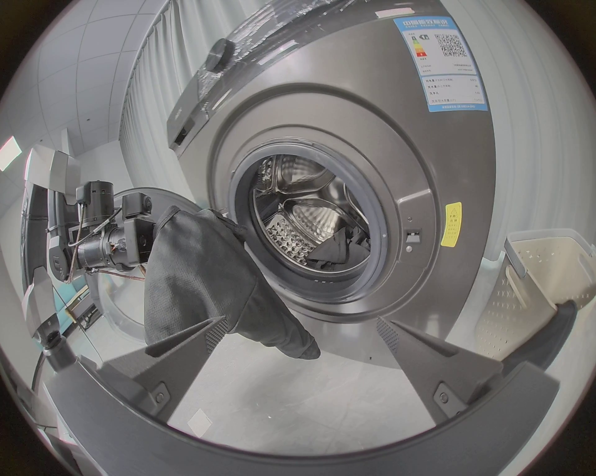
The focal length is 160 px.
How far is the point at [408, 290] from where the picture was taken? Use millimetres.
217 mm.
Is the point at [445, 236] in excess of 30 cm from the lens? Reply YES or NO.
NO.
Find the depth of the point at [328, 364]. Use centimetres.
44.8 cm.
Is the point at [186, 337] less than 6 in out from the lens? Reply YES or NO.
YES.
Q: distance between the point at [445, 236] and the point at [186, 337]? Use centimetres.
25.0 cm.
